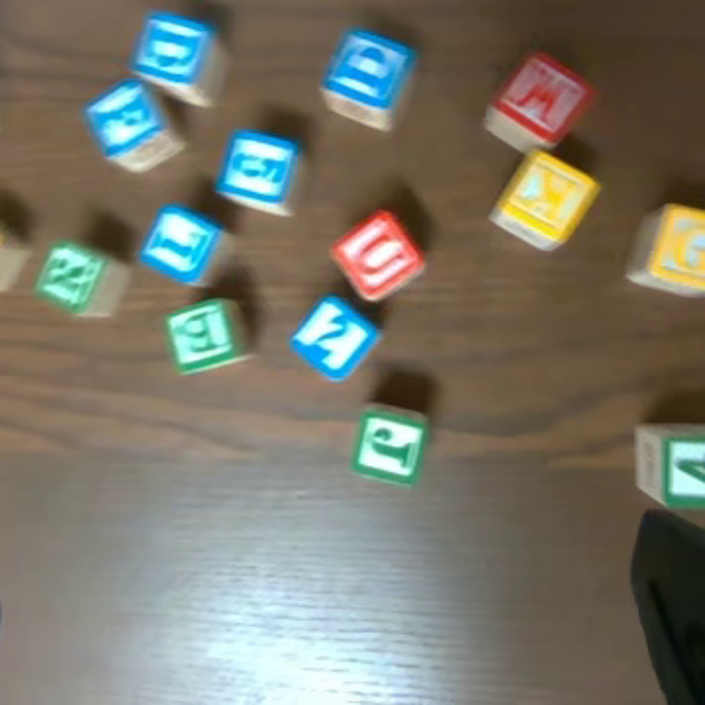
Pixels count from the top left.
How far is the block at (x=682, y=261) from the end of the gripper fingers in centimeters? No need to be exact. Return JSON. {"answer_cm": 25}
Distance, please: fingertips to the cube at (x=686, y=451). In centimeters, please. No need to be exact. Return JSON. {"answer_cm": 24}
